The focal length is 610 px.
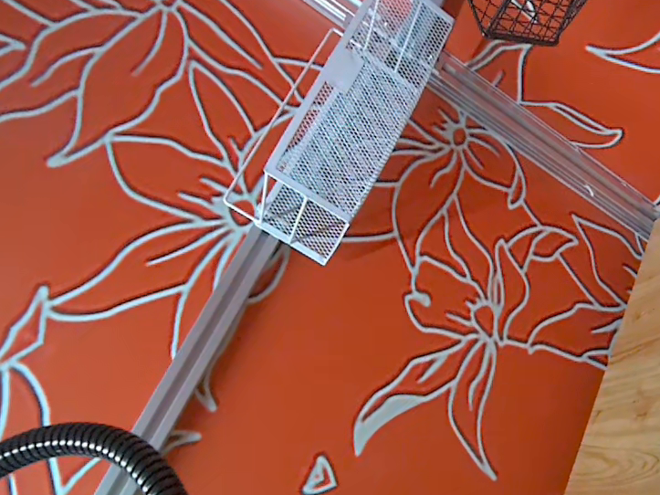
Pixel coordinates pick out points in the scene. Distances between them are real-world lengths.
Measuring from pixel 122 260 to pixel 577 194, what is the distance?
21.91 inches

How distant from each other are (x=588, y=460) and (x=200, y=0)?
0.663 metres

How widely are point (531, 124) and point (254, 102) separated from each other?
1.130 feet

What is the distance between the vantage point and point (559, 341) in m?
0.745

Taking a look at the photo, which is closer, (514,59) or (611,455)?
(611,455)

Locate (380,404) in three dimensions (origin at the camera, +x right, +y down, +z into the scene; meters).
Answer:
(0.057, 0.166, 0.691)

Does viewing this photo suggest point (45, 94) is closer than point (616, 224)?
Yes

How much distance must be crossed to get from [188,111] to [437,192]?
289 millimetres

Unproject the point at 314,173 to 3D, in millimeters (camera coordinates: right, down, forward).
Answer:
(-8, -62, 605)

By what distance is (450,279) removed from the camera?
0.749m

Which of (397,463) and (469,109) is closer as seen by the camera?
(397,463)

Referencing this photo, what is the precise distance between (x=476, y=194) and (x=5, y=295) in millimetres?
506

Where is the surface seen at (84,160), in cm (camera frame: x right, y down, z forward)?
(-23.4, -7.6, 73.1)

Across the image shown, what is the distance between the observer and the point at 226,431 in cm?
66.4

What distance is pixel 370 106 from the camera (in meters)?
0.665

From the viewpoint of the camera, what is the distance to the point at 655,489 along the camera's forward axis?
481mm

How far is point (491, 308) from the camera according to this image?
745mm

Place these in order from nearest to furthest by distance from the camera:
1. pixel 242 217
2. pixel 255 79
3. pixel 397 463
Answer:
pixel 397 463, pixel 242 217, pixel 255 79

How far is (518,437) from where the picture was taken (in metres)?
0.699

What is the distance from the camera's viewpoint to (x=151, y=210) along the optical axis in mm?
724

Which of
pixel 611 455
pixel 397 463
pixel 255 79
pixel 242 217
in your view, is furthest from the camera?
pixel 255 79

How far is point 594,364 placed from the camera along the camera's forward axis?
0.741m

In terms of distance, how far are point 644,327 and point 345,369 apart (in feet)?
1.146
